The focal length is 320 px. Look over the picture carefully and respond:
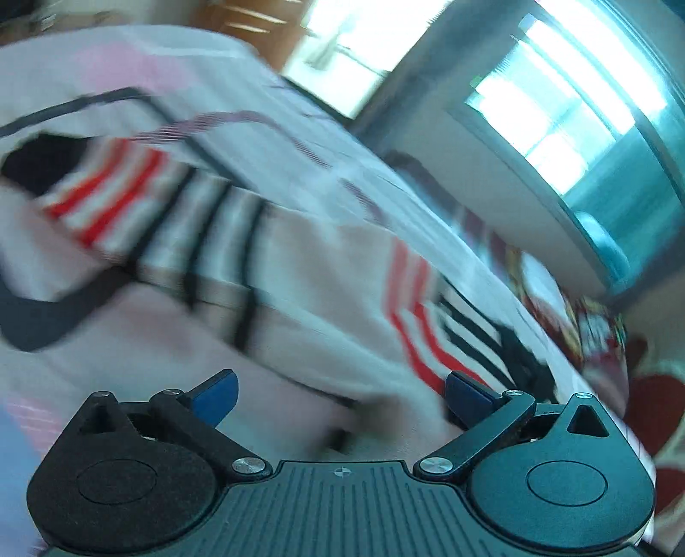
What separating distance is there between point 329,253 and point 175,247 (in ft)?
0.455

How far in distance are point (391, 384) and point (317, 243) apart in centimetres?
14.1

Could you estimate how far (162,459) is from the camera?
0.187 ft

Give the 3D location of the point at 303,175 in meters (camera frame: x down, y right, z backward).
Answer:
(-0.142, -0.047, -0.340)

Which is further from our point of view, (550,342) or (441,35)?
(441,35)

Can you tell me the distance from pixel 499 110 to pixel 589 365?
1.630 metres

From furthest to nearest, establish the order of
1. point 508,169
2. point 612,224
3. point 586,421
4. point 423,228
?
point 612,224 > point 508,169 > point 423,228 > point 586,421

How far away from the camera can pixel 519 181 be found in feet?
5.361

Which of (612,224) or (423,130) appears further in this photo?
(612,224)

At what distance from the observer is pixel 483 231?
1716 millimetres

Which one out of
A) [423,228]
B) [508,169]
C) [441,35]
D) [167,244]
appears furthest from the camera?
[508,169]

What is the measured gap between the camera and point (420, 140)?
67.03 inches

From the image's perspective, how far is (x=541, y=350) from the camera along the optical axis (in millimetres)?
454

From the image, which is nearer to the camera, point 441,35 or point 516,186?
point 441,35

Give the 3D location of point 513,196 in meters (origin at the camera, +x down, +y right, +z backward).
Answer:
(-0.639, 1.030, -1.690)

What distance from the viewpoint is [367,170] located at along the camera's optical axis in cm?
44.7

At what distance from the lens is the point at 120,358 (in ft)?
0.451

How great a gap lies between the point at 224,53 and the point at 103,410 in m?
0.599

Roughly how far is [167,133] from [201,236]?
0.475ft

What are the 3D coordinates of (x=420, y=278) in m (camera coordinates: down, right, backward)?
(-0.023, 0.078, -0.325)

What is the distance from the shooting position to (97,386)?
122 millimetres

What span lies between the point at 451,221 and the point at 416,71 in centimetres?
88.1

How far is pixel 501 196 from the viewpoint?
67.68 inches
